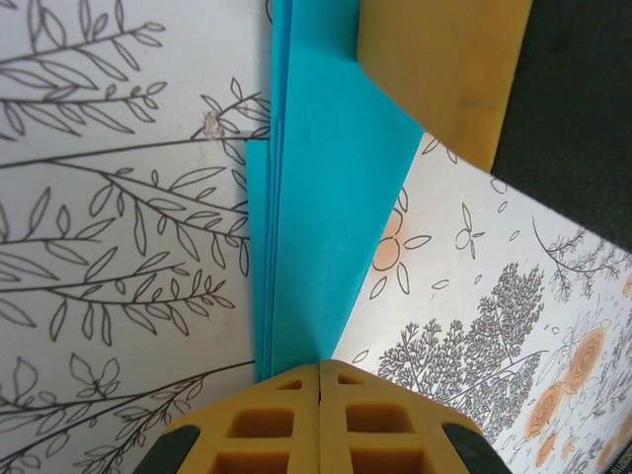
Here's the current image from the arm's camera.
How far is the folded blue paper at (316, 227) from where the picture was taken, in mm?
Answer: 82mm
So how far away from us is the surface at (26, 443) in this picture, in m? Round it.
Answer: 0.06m
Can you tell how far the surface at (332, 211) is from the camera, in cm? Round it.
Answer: 8cm
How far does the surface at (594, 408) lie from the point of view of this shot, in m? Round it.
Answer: 0.25m
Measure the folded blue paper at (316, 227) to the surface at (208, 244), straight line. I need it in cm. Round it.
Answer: 2cm
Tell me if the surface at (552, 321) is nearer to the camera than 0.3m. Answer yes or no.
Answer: Yes
